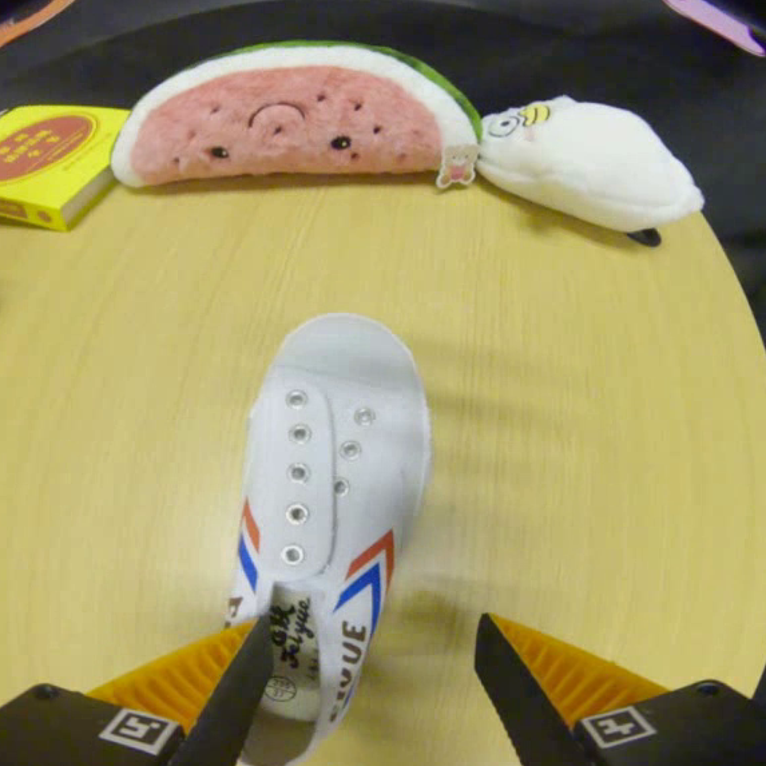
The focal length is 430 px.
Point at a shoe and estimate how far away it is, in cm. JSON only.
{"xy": [329, 484], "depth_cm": 17.3}
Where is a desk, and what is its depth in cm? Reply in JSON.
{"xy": [586, 484], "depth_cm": 21.9}
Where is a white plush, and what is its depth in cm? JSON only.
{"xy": [592, 165], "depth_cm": 22.1}
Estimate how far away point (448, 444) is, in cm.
22.2
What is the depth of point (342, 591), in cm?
16.4
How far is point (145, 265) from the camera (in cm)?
25.8
